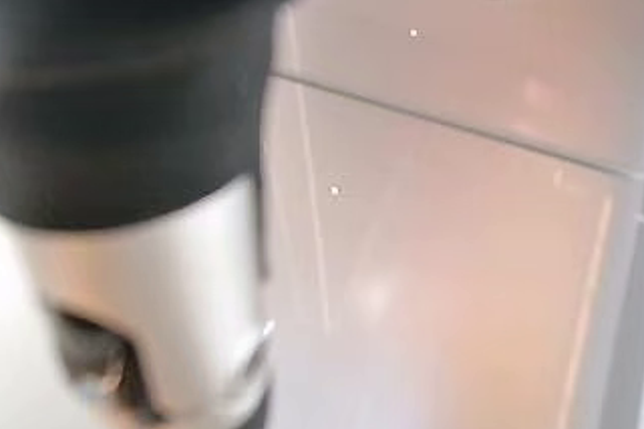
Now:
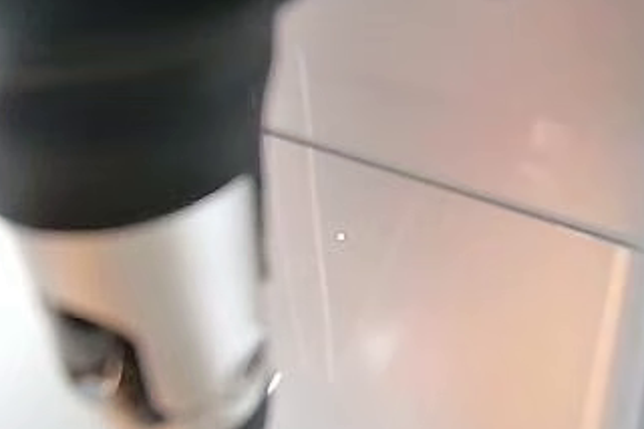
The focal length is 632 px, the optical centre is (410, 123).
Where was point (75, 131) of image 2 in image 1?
on the gripper
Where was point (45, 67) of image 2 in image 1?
on the gripper
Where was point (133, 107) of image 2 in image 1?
on the gripper
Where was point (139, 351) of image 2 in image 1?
on the gripper
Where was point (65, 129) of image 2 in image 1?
on the gripper
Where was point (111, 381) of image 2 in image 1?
on the gripper
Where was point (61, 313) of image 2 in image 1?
on the gripper
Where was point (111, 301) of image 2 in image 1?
on the gripper
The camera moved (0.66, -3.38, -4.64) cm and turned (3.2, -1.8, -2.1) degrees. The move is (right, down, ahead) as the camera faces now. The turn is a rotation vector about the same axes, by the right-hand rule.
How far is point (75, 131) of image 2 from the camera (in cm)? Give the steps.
Same point in image 1: it moves with the camera, so can't triangulate
Depth by eye: about 6.3 cm
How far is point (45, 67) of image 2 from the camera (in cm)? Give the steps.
Same point in image 1: it moves with the camera, so can't triangulate
Depth by eye: about 5.8 cm
